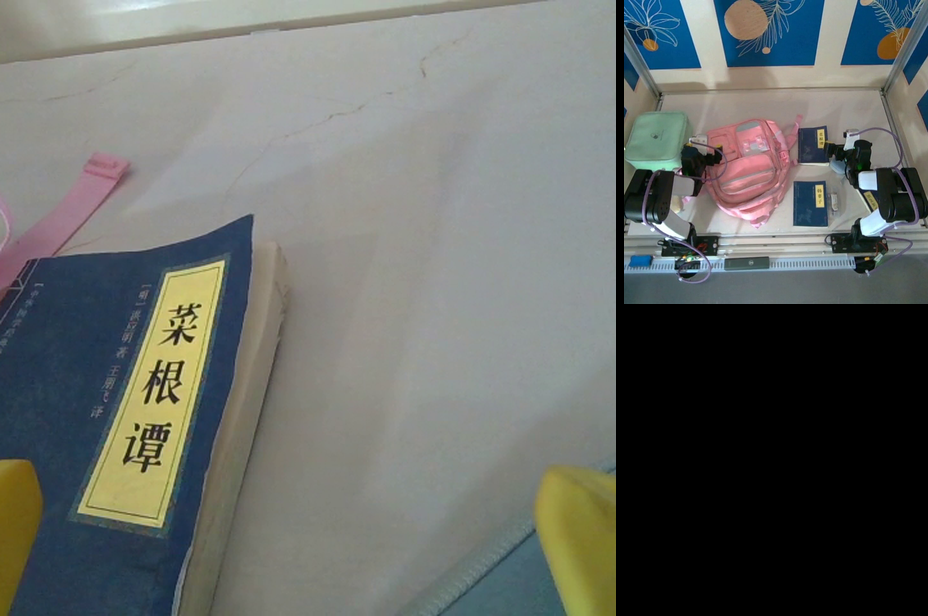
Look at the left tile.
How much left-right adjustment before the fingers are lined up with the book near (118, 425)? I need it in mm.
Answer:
Approximately 56 millimetres to the left.
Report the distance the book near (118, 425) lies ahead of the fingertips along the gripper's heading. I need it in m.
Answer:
Something like 0.062 metres.
